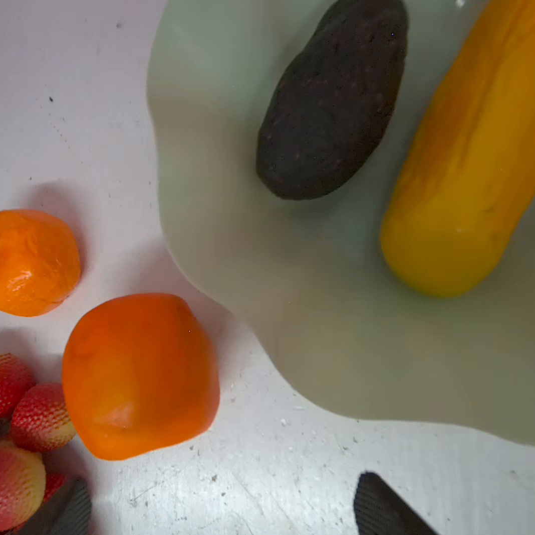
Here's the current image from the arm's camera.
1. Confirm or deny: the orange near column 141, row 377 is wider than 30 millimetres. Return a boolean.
true
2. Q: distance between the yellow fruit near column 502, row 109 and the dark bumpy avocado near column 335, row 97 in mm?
About 58 millimetres apart.
